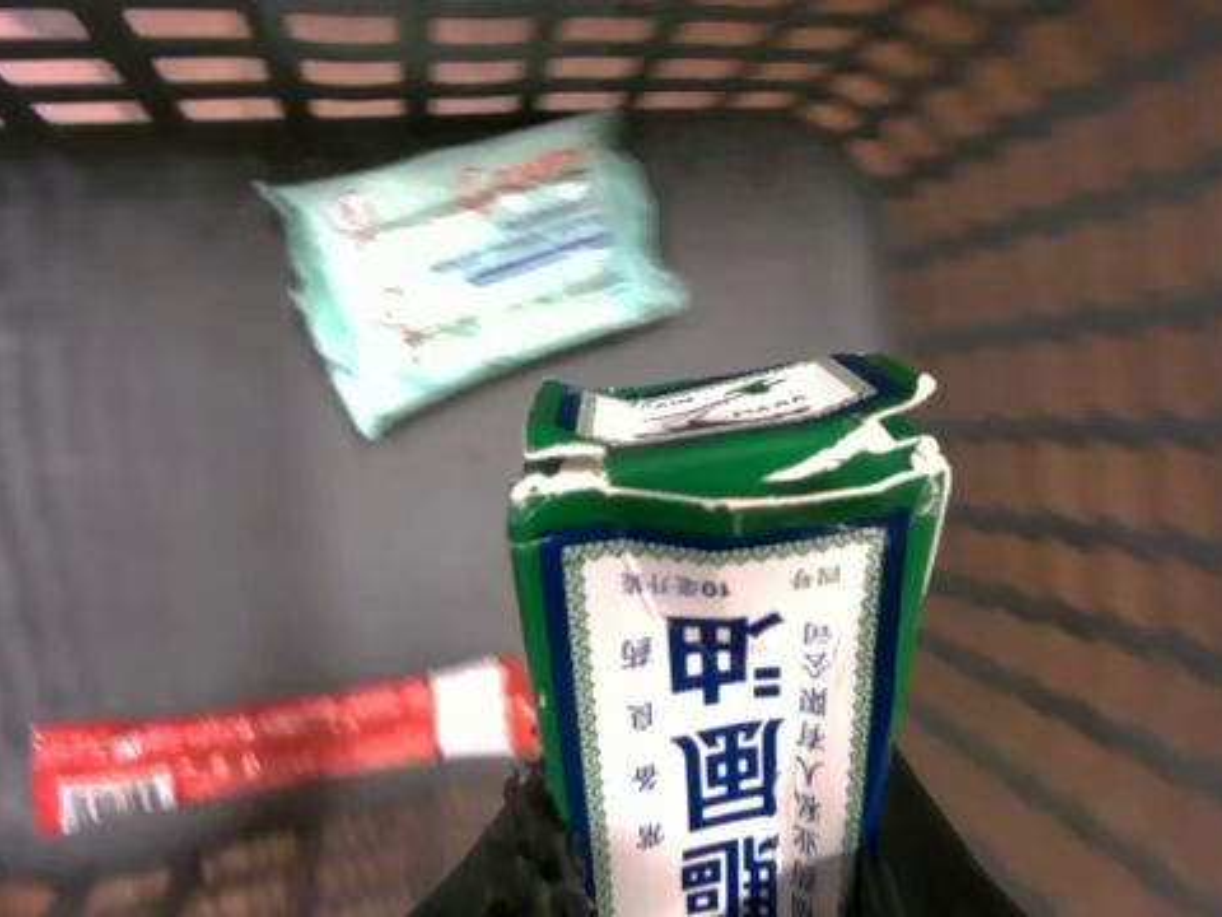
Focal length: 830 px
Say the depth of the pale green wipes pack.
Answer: About 0.276 m
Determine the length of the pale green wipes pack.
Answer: About 0.120 m
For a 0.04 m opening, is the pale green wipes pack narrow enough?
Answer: No
